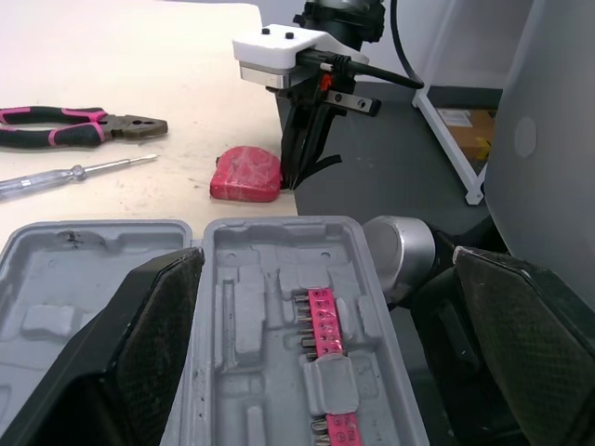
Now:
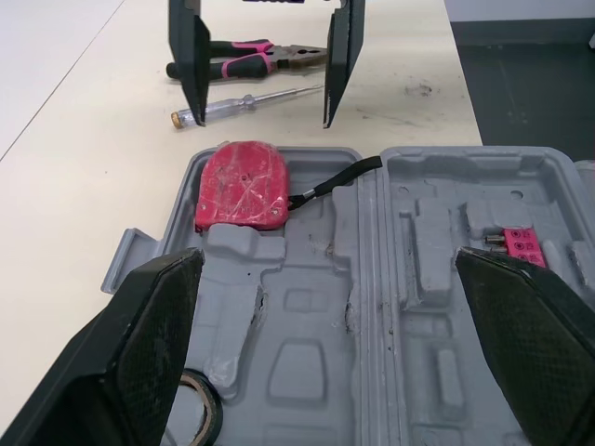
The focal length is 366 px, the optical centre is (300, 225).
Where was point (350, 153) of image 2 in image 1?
[179, 225]
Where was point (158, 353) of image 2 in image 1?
on the gripper
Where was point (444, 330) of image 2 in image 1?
[259, 386]
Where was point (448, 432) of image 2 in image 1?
out of view
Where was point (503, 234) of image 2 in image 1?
[307, 294]
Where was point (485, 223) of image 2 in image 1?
[293, 285]
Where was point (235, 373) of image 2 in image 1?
out of view
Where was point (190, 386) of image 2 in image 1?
out of view
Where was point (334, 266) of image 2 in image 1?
hidden
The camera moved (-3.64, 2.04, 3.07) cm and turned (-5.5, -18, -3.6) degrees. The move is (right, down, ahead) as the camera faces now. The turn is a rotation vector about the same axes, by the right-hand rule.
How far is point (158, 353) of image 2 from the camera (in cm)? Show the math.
Match in image 1: it moves with the camera, so can't triangulate
Depth by eye ≈ 6.9 cm
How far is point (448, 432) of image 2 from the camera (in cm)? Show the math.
Match in image 1: out of view, so can't triangulate
Depth by eye ≈ 16.0 cm
